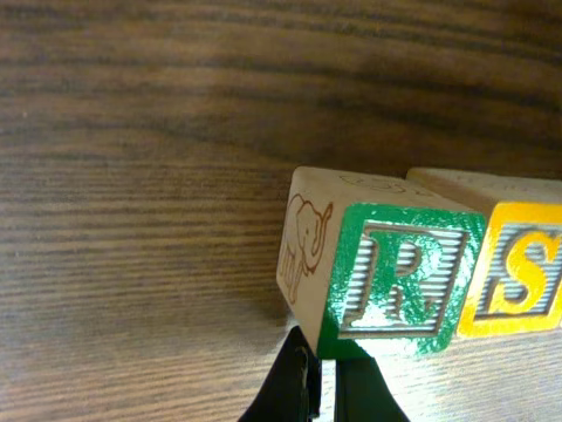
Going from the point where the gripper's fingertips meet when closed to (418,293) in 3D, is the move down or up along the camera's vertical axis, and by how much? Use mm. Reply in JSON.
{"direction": "up", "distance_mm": 18}

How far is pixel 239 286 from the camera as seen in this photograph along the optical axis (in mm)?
96

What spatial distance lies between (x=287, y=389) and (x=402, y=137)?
64 millimetres

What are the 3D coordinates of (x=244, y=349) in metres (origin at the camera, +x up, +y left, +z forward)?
(-0.037, 0.010, 0.103)

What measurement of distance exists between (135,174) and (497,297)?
0.081m

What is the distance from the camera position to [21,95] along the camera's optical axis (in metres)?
0.074

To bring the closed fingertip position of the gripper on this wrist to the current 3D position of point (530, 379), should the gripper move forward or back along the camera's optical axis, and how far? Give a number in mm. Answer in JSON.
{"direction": "forward", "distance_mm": 44}

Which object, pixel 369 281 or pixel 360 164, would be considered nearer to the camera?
pixel 369 281

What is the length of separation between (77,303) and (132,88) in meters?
0.048

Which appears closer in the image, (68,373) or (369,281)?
(369,281)

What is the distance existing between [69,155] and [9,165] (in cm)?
1.0

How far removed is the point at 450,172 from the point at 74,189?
86 mm

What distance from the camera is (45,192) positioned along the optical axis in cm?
7.9

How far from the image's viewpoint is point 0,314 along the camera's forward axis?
3.34 inches

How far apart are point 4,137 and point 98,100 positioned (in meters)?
0.018

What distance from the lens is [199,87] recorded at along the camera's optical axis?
0.080 meters

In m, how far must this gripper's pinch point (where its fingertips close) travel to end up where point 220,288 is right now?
0.027

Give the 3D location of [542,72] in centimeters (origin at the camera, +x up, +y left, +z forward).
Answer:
(3.8, -7.2, 9.8)

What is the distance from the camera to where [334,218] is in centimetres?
6.6

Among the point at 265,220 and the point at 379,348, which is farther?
the point at 265,220

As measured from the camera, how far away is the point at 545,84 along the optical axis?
0.327 feet

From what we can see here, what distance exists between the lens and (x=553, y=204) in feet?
0.242

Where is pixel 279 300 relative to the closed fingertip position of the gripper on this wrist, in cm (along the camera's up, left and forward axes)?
(1.0, 0.8, 0.5)

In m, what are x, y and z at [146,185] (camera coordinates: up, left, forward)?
(0.005, 0.028, 0.084)

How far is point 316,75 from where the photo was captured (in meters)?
0.085
